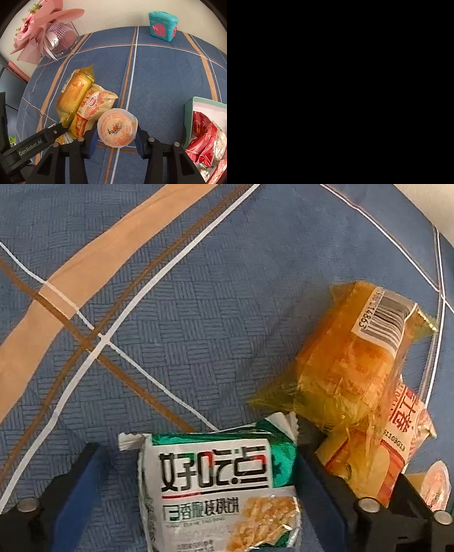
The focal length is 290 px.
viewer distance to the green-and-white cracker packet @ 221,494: 9.8 centimetres.
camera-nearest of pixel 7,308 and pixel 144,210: Pixel 7,308.
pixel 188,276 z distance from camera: 14.2 centimetres.
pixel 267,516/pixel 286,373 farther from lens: Pixel 286,373.
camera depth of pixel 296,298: 15.9 centimetres.
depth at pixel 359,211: 21.1 centimetres.
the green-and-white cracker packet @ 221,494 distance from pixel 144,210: 15.5 centimetres.
